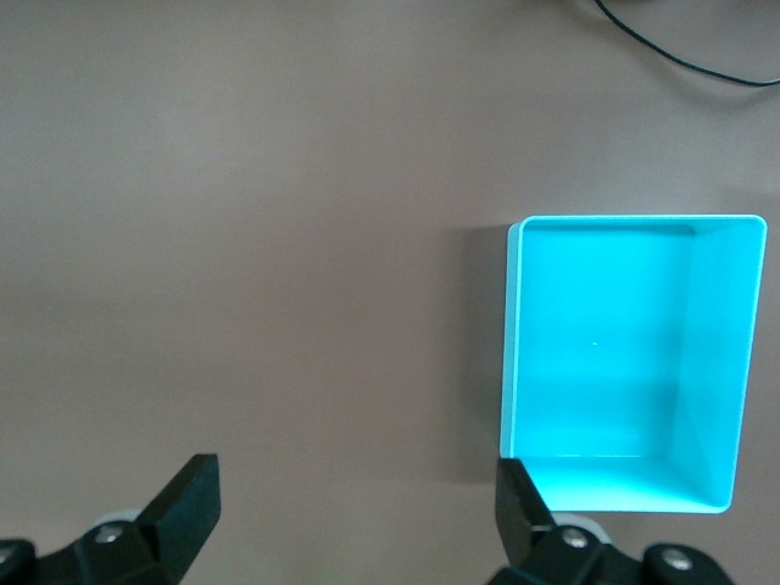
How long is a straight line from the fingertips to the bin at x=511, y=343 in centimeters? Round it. 40
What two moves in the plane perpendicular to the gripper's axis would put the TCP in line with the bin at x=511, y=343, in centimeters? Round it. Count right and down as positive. 15, 4
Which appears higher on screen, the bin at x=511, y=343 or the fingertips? the bin at x=511, y=343
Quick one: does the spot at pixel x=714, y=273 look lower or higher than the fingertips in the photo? higher
